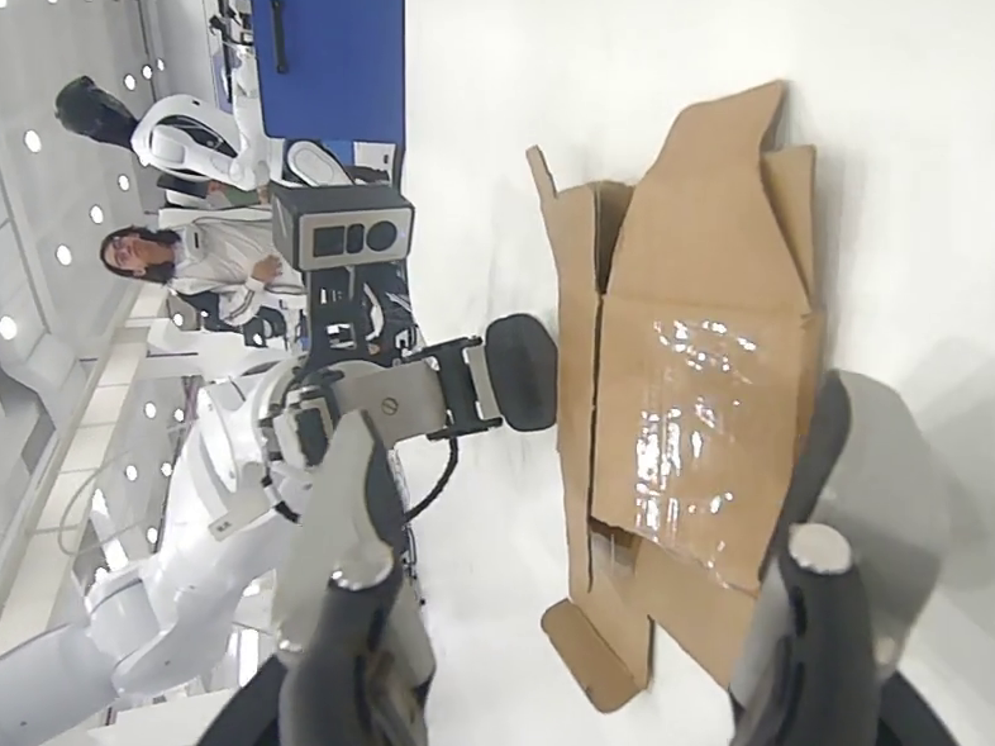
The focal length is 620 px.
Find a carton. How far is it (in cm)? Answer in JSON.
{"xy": [689, 297], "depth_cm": 16.8}
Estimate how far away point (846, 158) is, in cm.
13.4
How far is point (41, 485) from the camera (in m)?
4.80
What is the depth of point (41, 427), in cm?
495.8
